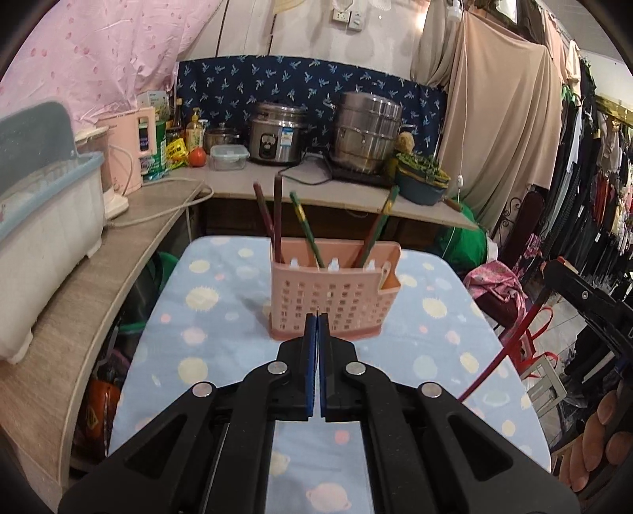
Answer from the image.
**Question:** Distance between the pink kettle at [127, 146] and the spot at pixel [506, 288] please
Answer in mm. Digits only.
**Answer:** 1642

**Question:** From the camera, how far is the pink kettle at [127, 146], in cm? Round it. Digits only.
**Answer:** 47

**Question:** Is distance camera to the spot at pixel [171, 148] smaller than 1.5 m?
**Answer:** Yes

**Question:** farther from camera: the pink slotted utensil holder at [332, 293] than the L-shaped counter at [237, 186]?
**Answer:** No

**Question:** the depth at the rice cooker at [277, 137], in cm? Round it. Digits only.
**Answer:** 87

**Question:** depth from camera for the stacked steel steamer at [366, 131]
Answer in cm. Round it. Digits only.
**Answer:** 82

